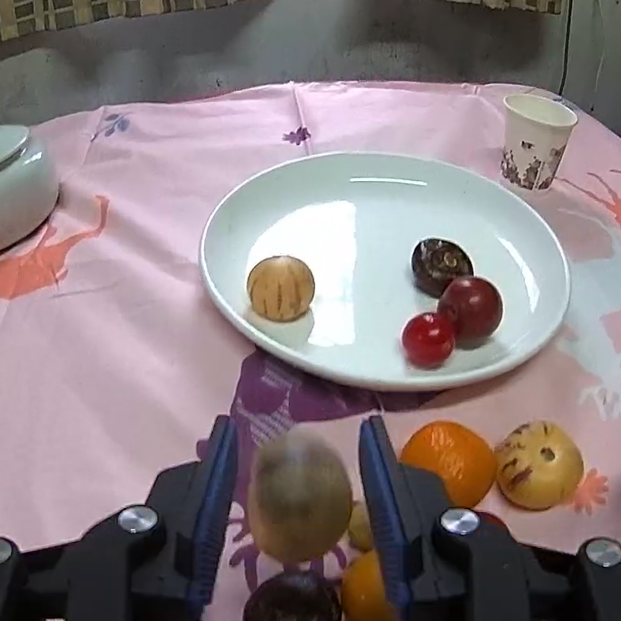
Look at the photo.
Query: Need depth of the small red fruit at 428,341 from the camera. No need to be exact.
Result: 26 centimeters
Query: Before I do anything, I need to know how wide the tan fruit at 281,289 is. No need to be exact.
Result: 4 centimeters
Query: the white plate at 376,190 vs the dark brown fruit at 293,619, which is further away
Result: The white plate
Query: Tell me the distance from the camera to the paper cup at 535,142. No need to be exact.
Result: 38 centimeters
Query: So how far is the spotted yellow fruit at 539,464 from the tan fruit at 281,289? No need to be exact.
Result: 17 centimeters
Query: Give me the direct distance from the white plate at 376,190 to the dark brown fruit at 293,619. No need to be exact.
Result: 34 centimeters
Query: The plum at 472,309 from the paper cup at 535,142, distance? No need to be exact.
Result: 22 centimeters
